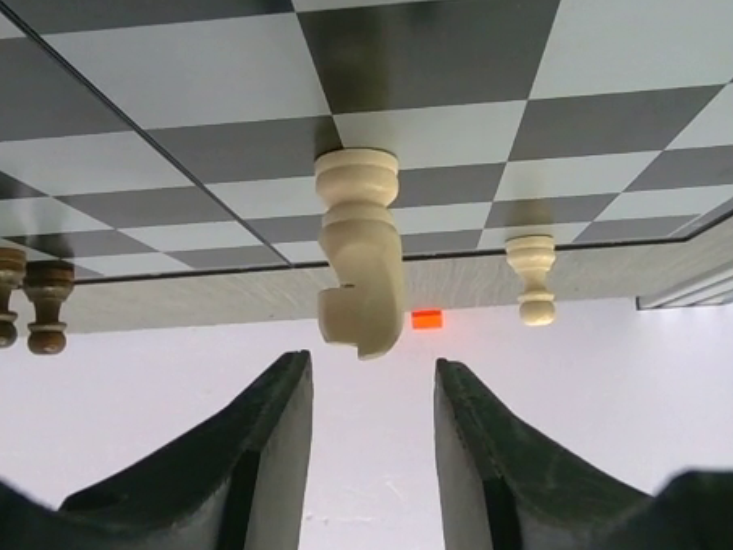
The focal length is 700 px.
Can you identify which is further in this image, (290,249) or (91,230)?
(290,249)

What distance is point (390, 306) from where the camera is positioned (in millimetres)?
129

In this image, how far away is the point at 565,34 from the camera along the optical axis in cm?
9.1

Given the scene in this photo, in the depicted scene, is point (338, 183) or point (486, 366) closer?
point (338, 183)

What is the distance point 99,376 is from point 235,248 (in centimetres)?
48.8

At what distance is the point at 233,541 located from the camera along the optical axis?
0.231 ft

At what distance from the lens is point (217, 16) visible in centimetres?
8.2

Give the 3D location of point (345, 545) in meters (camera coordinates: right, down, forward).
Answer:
(-0.018, 0.234, 0.604)

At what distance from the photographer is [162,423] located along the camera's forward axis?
632 millimetres

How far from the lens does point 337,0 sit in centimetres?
8.0

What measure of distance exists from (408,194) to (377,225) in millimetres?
37

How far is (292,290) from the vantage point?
0.403m

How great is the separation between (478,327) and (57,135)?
0.533 m

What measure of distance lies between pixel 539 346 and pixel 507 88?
1.760 feet

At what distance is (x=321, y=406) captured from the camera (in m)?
0.620

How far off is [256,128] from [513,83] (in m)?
0.043

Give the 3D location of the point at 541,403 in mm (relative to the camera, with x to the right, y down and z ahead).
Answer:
(154, 113, 611)

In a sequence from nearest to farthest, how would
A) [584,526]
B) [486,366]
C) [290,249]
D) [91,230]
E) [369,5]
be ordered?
[584,526], [369,5], [91,230], [290,249], [486,366]

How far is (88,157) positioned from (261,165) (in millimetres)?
32

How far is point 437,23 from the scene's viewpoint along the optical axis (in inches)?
3.39

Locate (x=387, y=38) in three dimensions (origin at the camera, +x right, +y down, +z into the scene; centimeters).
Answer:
(0.3, -3.0, 8.9)

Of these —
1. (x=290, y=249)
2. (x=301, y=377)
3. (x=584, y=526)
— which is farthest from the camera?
(x=290, y=249)

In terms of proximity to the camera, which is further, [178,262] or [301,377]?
[178,262]
